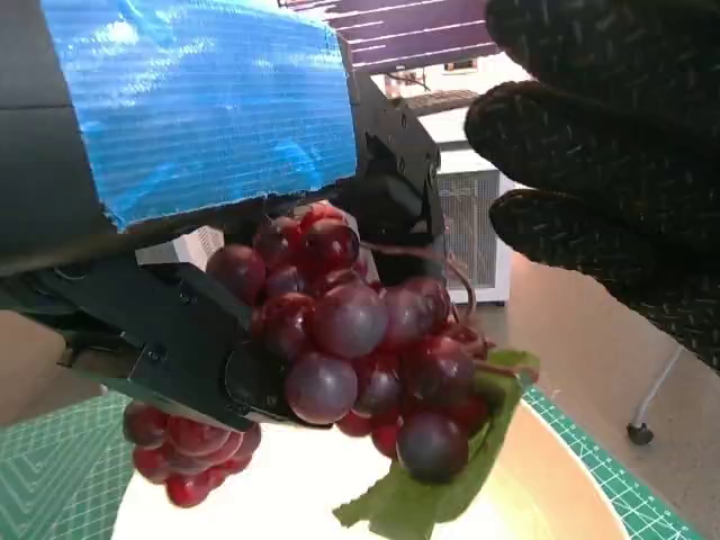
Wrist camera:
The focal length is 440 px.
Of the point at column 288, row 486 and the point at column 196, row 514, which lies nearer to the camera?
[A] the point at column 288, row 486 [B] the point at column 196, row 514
B
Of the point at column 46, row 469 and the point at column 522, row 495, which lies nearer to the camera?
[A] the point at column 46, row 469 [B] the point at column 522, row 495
B
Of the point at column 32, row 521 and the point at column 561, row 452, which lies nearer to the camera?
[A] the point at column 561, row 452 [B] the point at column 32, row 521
A
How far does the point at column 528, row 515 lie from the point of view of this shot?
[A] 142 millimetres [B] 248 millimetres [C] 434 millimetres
B
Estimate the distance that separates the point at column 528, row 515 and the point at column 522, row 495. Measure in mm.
11 millimetres
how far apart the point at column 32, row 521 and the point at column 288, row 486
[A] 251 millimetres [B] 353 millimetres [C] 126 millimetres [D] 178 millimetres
D
